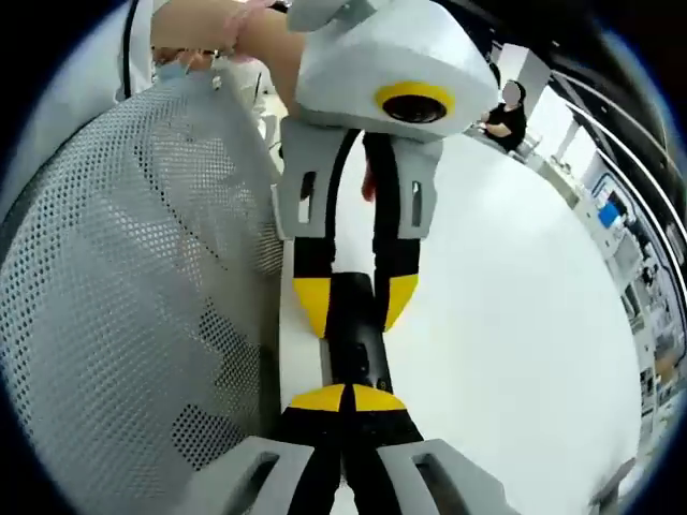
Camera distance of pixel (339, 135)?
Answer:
9.8 cm
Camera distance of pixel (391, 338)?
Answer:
16.4 cm
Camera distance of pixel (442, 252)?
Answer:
22.6 cm
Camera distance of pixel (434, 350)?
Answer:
16.4 cm
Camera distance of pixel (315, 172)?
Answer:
10.6 cm
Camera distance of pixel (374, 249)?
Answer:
15.1 cm
